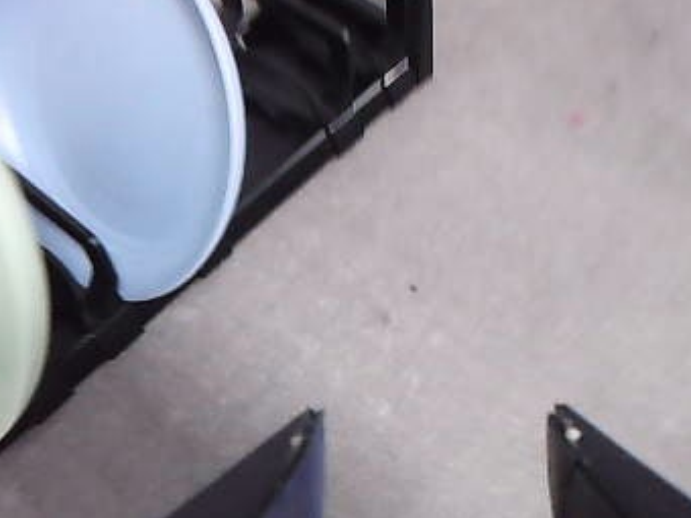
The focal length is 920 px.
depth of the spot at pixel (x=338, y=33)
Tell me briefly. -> The estimated depth of the spot at pixel (x=338, y=33) from the camera is 52.3 centimetres.
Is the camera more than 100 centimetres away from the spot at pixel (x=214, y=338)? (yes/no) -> No.
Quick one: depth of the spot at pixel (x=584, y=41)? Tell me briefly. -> The range from the camera to the spot at pixel (x=584, y=41) is 60.9 centimetres.
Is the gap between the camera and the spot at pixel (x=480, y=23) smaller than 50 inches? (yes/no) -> Yes.
